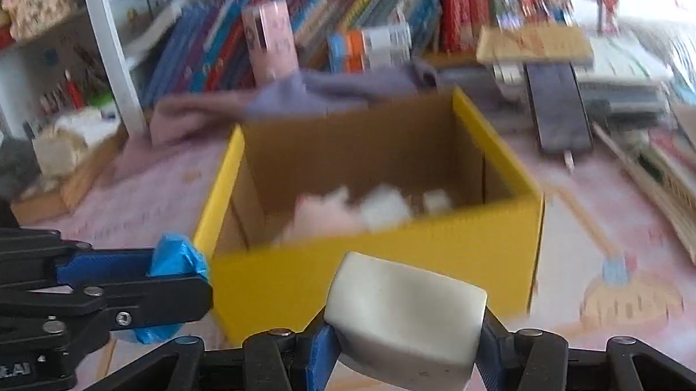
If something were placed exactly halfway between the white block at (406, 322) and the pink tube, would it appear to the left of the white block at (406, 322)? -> yes
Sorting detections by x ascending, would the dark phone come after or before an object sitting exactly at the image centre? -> after
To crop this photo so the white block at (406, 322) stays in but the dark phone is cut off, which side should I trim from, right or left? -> right
